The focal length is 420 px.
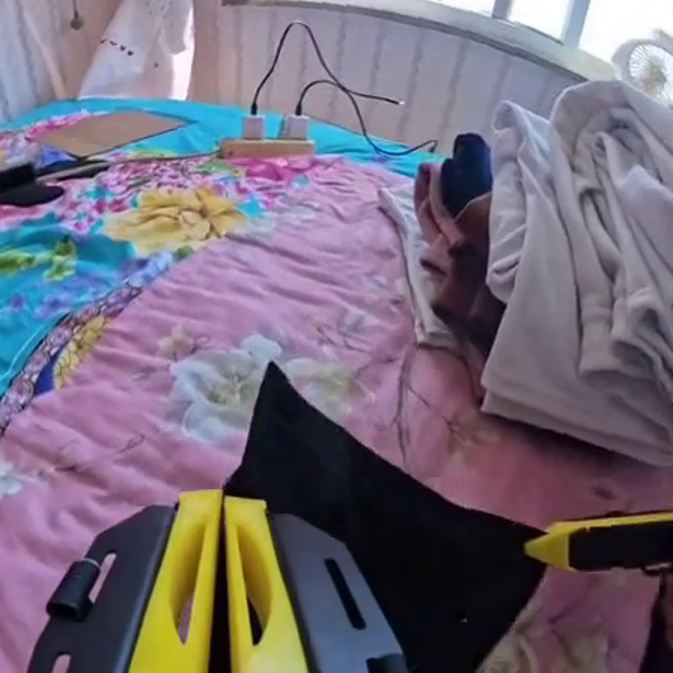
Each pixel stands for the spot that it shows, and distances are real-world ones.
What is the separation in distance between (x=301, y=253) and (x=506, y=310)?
257 millimetres

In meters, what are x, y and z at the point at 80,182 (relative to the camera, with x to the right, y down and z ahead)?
(-0.393, -0.286, 0.622)

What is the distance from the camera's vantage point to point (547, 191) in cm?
35.4

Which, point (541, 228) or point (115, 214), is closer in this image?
point (541, 228)

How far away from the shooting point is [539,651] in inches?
9.14

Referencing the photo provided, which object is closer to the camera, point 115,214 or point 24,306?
point 24,306

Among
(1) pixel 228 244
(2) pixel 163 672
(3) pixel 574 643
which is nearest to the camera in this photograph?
(2) pixel 163 672

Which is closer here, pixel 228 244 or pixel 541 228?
pixel 541 228

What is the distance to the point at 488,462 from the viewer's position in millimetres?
341

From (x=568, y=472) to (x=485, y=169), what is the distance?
0.30 m

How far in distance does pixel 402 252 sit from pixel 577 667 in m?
0.47

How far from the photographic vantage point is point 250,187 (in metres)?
0.66

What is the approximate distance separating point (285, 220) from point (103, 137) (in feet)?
1.80

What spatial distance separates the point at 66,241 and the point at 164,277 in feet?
0.56

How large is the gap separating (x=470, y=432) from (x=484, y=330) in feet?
0.31

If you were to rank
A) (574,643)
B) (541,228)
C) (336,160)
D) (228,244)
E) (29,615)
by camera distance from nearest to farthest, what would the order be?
(29,615), (574,643), (541,228), (228,244), (336,160)

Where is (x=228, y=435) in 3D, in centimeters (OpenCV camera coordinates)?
(-8.0, 7.1, 30.0)

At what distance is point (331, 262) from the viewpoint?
0.51 m

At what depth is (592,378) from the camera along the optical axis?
31.9 centimetres

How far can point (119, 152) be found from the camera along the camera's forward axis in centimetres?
73.8

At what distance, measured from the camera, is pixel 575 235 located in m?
0.32

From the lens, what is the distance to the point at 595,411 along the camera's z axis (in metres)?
0.33

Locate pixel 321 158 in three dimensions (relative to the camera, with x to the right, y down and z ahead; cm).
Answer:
(-1.5, -33.4, 79.4)
